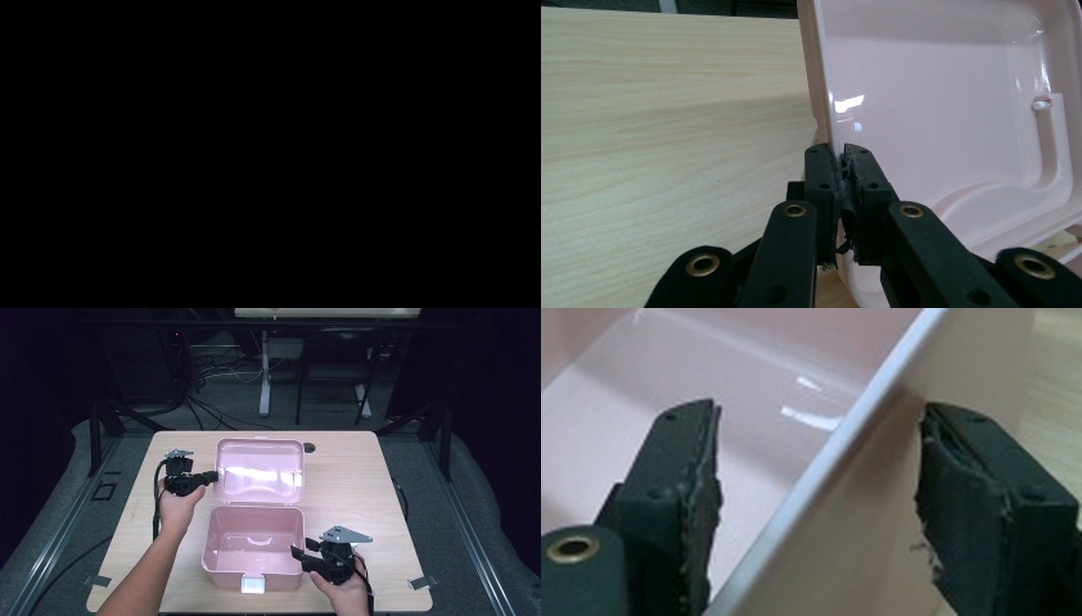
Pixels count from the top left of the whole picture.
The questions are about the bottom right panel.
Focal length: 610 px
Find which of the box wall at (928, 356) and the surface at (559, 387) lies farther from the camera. The surface at (559, 387) is farther.
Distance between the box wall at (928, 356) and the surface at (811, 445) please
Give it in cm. Around 15.0 cm, point to point.
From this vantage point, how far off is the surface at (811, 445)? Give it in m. The camera is 0.237 m from the surface at (811, 445).
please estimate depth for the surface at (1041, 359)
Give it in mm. Estimated at 238 mm.
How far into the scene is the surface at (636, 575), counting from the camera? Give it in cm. I'd estimate 7.2 cm.
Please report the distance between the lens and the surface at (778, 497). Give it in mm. Its depth is about 227 mm.
